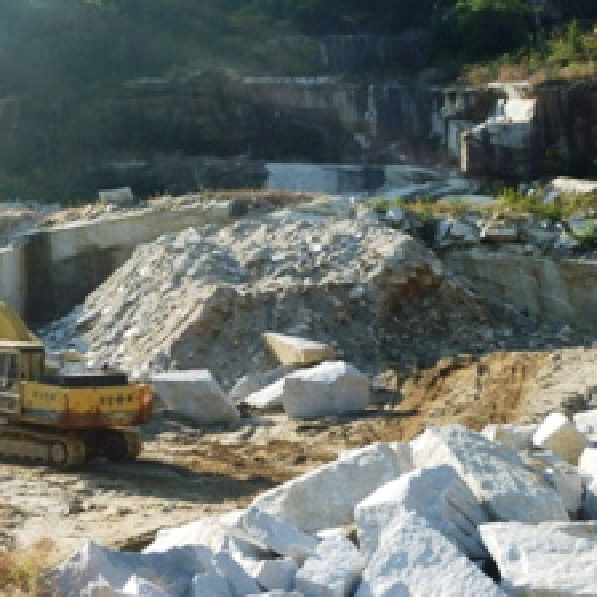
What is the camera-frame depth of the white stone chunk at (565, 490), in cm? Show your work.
Opposite edges: (547, 460), (580, 510)
Real size parallel to the image plane ≈ 32.3 cm
Size in the image = √((580 − 547)² + (510 − 460)²) = 60 px
Focal length ≈ 1410 px
Depth = focal length × real size ÷ size in the image = 1410 × 32.3 ÷ 60 = 759.0 cm
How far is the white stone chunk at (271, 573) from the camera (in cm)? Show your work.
Opposite edges: (241, 566), (297, 564)
Real size parallel to the image plane ≈ 25.9 cm
Size in the image = √((297 − 241)² + (566 − 564)²) = 56 px
Depth = focal length × real size ÷ size in the image = 1410 × 25.9 ÷ 56 = 652.1 cm
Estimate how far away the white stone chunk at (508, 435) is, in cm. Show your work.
Opposite edges: (481, 433), (533, 435)
Real size parallel to the image plane ≈ 33.7 cm
Size in the image = √((533 − 481)² + (435 − 433)²) = 52 px
Depth = focal length × real size ÷ size in the image = 1410 × 33.7 ÷ 52 = 913.8 cm
